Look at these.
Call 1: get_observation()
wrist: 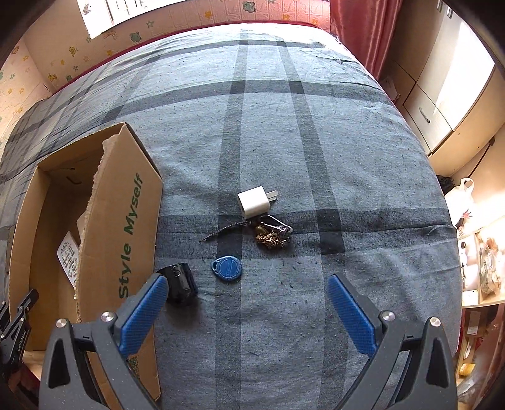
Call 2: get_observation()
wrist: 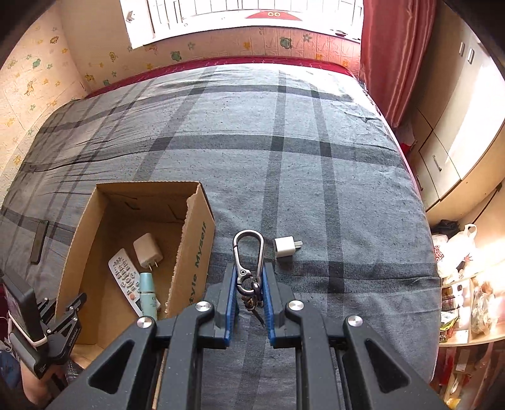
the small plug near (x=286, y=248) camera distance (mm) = 293
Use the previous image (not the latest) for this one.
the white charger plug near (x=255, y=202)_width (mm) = 31
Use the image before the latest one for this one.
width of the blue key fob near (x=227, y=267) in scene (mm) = 31
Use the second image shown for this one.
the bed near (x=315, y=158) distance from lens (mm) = 403
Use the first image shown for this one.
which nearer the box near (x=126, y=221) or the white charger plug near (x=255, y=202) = box
